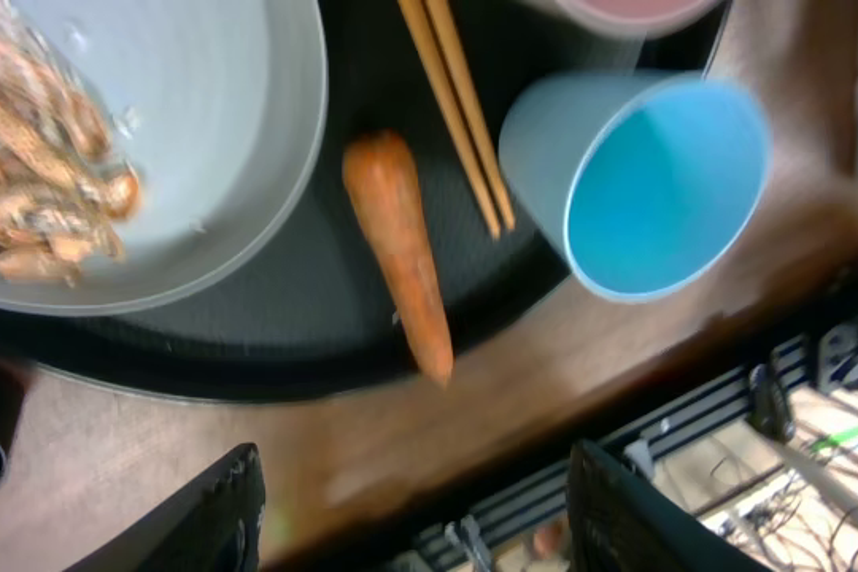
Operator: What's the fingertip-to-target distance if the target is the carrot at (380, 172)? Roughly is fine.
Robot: The gap between the jaw tips and the carrot is about 130 mm.
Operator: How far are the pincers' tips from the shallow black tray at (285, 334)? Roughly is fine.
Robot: The gap from the gripper tips to the shallow black tray at (285, 334) is around 175 mm.
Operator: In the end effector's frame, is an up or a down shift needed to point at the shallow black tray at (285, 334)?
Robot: In the tool frame, pointing straight at the shallow black tray at (285, 334) requires the gripper to move down.
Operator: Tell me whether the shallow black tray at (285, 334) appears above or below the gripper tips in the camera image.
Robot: The shallow black tray at (285, 334) appears above the gripper tips in the camera image.
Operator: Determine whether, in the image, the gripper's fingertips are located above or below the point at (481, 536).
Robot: The gripper's fingertips appear above the point at (481, 536) in the image.
